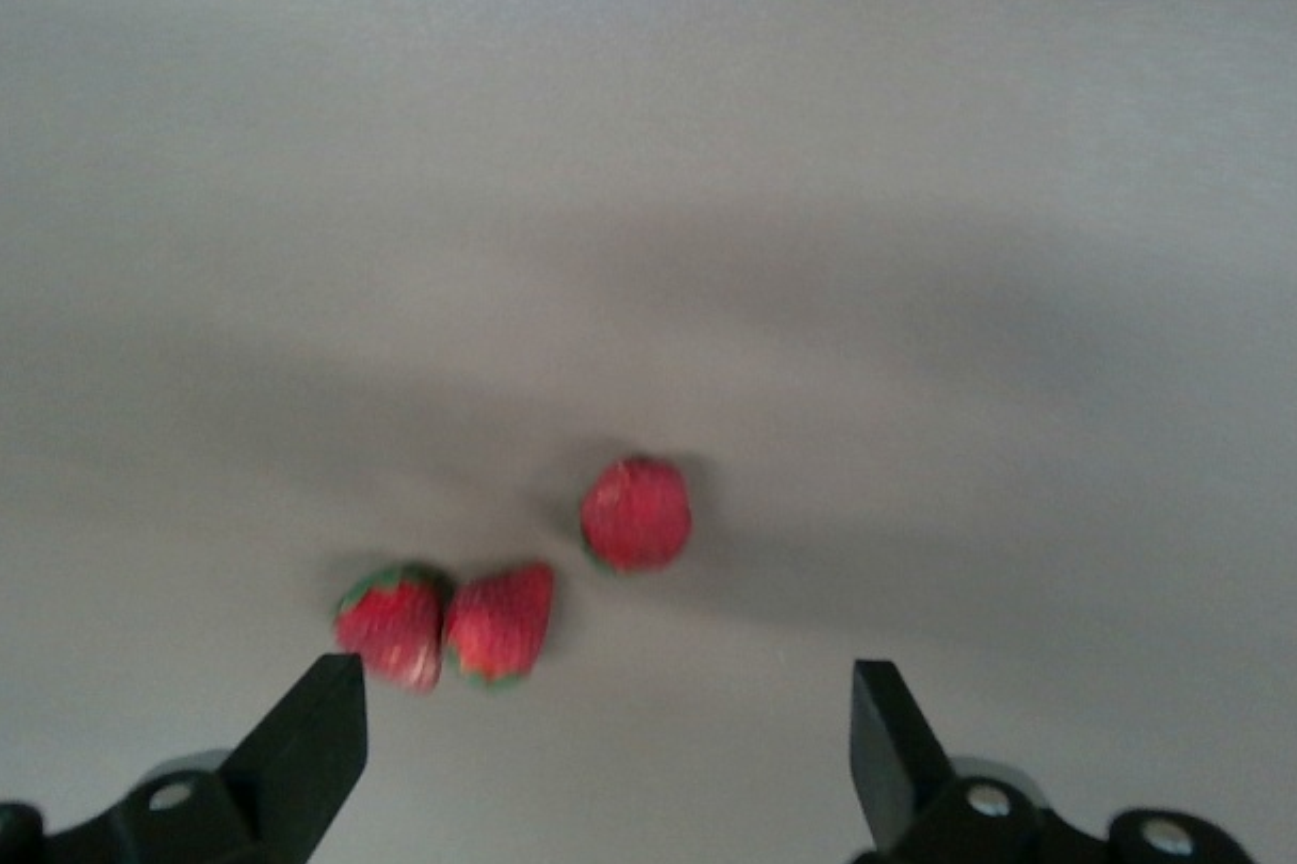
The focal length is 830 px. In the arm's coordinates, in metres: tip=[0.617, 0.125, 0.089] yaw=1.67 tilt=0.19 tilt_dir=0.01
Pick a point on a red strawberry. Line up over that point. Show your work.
Red strawberry: at (634, 510)
Going straight down, the gripper lands at: (633, 520)
Error right in the image ≈ 0.001 m
Error up in the image ≈ 0.002 m
Image right, in the arm's axes = (cos(yaw), sin(yaw)) = (cos(1.67), sin(1.67)) = (-0.099, 0.995)
Image up, in the arm's axes = (-sin(yaw), cos(yaw)) = (-0.995, -0.099)
Move = error right × image right + error up × image up = 0.001 × (-0.099, 0.995) + 0.002 × (-0.995, -0.099) = (-0.002, 0.001) m
New position = tip + move = (0.617, 0.125) + (-0.002, 0.001) = (0.615, 0.126) m
Length of the move = √((-0.002)² + 0.001²) = 0.002 m
Lined up before moving (within 0.02 m)? 0.002 < 0.02, so yes
